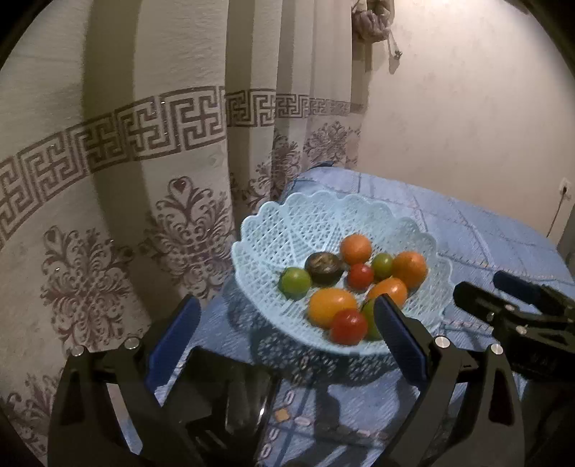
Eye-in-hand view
Operator: I need to know which is nearer the camera, the spot at column 231, row 289 or the spot at column 421, row 334. Format: JSON
Robot: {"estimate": "spot at column 421, row 334"}
Operator: Between the spot at column 196, row 397 and the spot at column 270, row 233, which is at greater depth? Format: JSON
Robot: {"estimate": "spot at column 270, row 233"}
Operator: which one closer to camera, the spot at column 134, row 333 or the spot at column 321, row 51? Format: JSON
Robot: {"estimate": "spot at column 134, row 333"}
Operator: Looking at this photo, what's the depth of the spot at column 314, row 57? Measure in cm. Format: JSON
Robot: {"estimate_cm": 43.7}
Operator: Can you measure the spot at column 314, row 57 to the spot at column 321, row 51? Measure in cm. Format: JSON
Robot: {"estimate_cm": 4.1}
